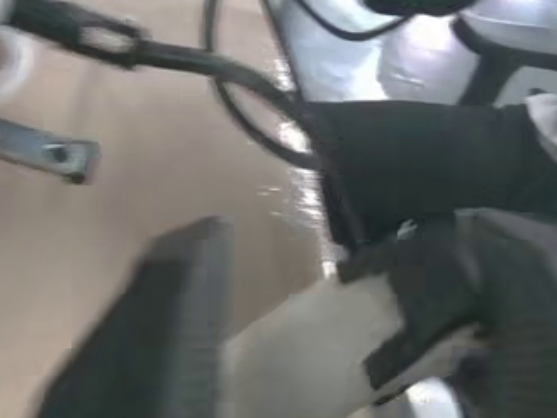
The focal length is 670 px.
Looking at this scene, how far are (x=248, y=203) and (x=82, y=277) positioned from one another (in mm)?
84

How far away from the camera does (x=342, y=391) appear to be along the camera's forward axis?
0.090 m

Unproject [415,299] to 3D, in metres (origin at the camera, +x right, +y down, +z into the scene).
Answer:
(0.019, 0.012, 0.090)

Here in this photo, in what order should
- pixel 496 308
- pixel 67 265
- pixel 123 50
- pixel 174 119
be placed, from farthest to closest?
pixel 174 119 → pixel 67 265 → pixel 123 50 → pixel 496 308

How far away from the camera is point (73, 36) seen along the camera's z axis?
0.493 ft

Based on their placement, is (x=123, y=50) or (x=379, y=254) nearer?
(x=379, y=254)

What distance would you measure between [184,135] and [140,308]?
0.243m

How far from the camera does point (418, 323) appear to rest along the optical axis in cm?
8.8

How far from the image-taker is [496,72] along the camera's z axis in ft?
3.374

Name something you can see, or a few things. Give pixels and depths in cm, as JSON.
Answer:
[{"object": "white strap", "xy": [299, 374], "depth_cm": 9.0}]

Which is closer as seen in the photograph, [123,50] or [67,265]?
[123,50]

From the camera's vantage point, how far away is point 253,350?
0.314 ft

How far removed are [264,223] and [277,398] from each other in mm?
197

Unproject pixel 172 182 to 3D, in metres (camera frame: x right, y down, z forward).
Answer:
(-0.045, -0.011, 0.287)

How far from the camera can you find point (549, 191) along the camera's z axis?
2.905 ft

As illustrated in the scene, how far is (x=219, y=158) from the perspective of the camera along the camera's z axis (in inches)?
12.10

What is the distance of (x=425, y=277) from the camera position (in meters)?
0.091
